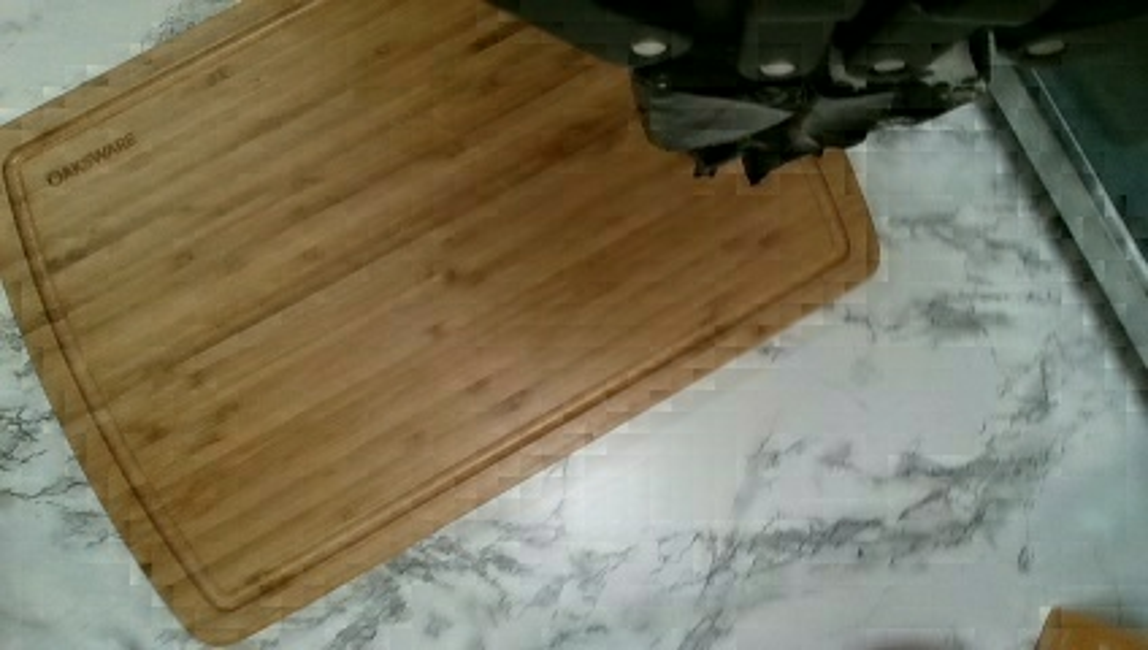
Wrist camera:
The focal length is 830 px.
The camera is 445 millimeters above the counter.
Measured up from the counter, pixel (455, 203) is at 15 millimeters.
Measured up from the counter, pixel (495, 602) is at 0 millimeters.
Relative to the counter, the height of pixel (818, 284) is 16 millimeters.
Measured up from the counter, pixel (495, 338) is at 16 millimeters.
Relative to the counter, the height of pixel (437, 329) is 15 millimeters.
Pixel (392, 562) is 0 millimeters above the counter.
